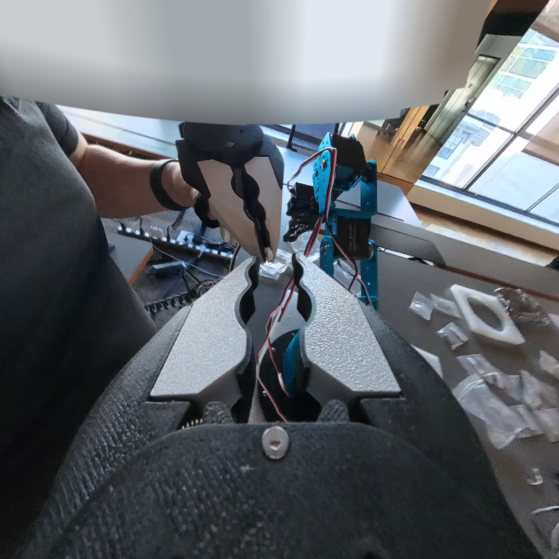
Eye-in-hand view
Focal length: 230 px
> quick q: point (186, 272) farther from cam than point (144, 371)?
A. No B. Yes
B
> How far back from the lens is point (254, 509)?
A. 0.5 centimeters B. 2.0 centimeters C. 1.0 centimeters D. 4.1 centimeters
D
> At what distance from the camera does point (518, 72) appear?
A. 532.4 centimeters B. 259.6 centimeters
B
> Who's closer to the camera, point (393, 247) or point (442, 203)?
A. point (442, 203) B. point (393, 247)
B
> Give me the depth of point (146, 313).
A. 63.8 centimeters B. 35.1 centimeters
B
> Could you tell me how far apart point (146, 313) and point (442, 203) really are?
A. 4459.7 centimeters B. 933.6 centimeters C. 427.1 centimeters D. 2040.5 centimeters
C
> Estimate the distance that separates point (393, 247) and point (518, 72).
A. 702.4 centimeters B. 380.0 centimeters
B
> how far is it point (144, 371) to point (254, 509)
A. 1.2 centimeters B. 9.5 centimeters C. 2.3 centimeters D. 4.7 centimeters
D
